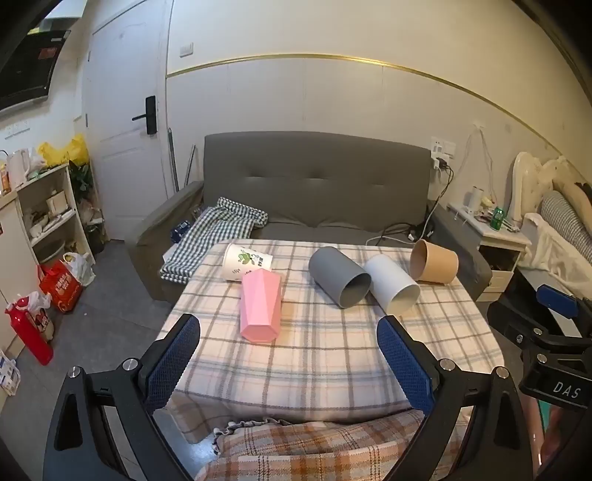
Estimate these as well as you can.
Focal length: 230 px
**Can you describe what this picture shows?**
A pair of gripper jaws is in front of a table holding several cup-shaped containers, with a grey sofa, a white door and a cluttered shelf in the room behind.

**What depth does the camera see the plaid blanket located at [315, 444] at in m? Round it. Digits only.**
0.16

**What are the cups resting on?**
They are on a table covered with a plaid cloth.

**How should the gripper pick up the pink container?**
Grip it gently by its sides so that it isn't crushed, and lift it slowly.

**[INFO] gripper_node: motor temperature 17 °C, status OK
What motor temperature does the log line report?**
The log line reports a motor temperature of 17 °C.

